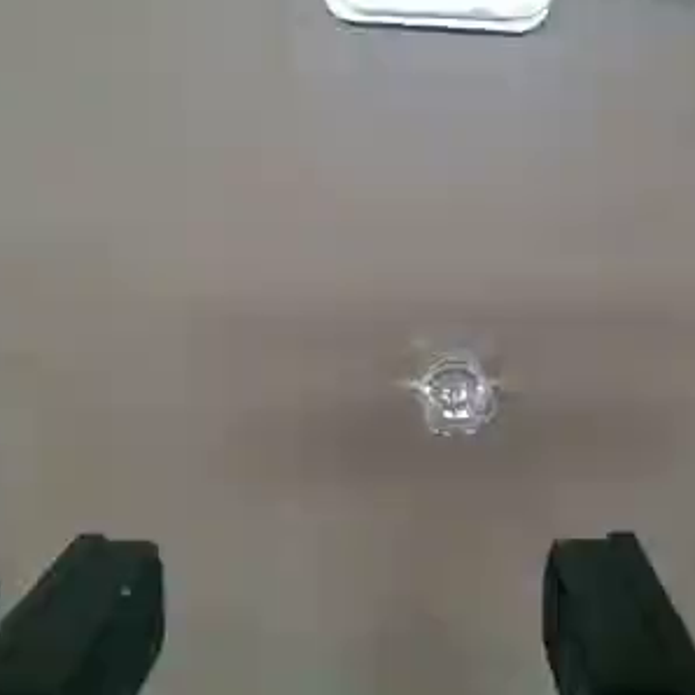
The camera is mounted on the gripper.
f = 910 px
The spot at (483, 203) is 0.0cm above the tabletop.
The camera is 62.9cm above the tabletop.
